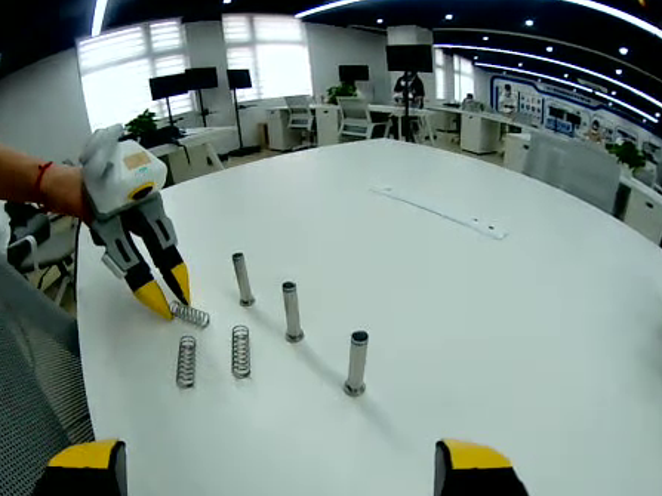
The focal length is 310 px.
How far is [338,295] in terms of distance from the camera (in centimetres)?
33.9

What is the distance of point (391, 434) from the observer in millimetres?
193

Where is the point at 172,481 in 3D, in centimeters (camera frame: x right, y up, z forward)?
(-10.4, -15.8, 14.8)

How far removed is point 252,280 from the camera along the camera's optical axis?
1.203 feet

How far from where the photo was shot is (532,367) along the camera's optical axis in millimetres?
239

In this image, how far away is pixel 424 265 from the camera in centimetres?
39.5

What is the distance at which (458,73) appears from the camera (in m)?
6.241

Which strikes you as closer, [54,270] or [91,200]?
[91,200]

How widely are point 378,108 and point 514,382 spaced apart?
384.1 centimetres

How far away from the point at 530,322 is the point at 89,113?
15.964 feet

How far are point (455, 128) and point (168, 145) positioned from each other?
611.2 cm

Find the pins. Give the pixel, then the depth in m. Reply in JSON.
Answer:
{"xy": [289, 311], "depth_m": 0.262}

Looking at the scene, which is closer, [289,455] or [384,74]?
[289,455]

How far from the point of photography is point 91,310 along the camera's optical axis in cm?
31.6

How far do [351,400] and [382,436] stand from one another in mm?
39

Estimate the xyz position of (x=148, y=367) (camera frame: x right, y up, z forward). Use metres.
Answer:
(-0.169, -0.109, 0.240)

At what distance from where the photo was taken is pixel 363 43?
560.1cm

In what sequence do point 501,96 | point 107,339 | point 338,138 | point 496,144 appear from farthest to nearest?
1. point 501,96
2. point 496,144
3. point 338,138
4. point 107,339
